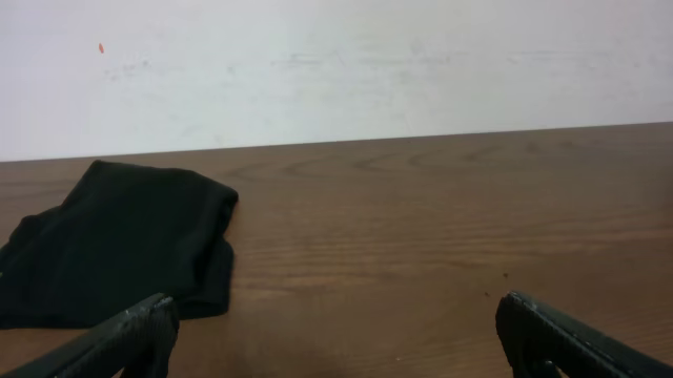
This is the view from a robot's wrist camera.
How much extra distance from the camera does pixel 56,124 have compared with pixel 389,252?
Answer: 15.4 cm.
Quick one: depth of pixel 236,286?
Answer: 32.3 cm.
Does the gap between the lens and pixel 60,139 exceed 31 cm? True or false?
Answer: True.
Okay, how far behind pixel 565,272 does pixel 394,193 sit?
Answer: 12.7 cm.
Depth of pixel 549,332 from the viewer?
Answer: 7.4 cm.
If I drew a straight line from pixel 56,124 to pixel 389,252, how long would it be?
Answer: 54.5 cm.
